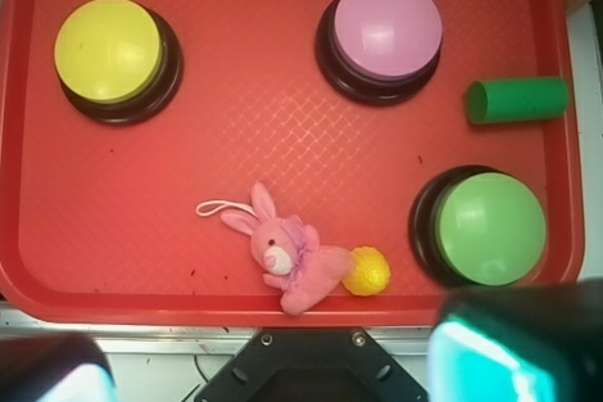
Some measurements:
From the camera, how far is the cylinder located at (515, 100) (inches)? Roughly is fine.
It's roughly 11 in from the lens.
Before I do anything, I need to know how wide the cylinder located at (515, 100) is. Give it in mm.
About 29 mm.
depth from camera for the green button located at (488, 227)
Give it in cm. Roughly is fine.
Looks like 26 cm.
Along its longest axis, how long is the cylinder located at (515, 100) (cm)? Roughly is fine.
Somewhere around 7 cm.
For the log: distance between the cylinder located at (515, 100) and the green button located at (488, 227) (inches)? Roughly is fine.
Close to 4 in.
